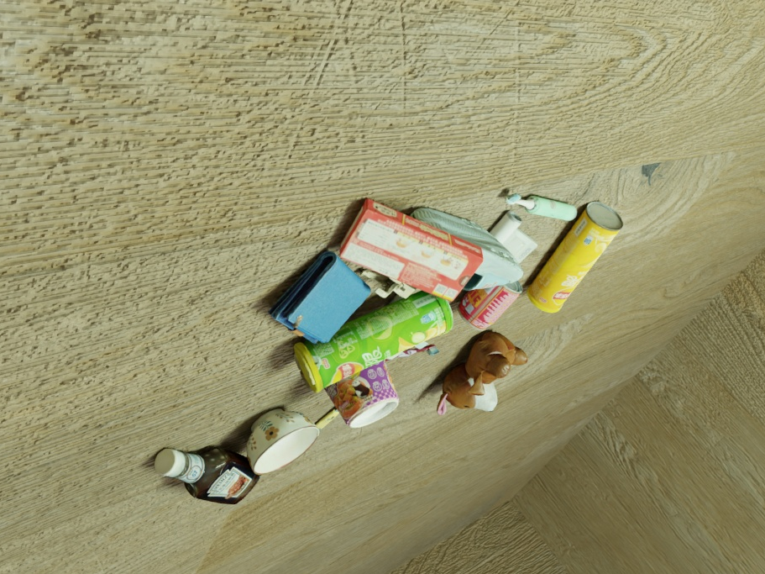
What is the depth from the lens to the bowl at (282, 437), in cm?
115.5
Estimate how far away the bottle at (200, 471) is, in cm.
110.4
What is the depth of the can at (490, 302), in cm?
124.7
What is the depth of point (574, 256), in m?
1.313
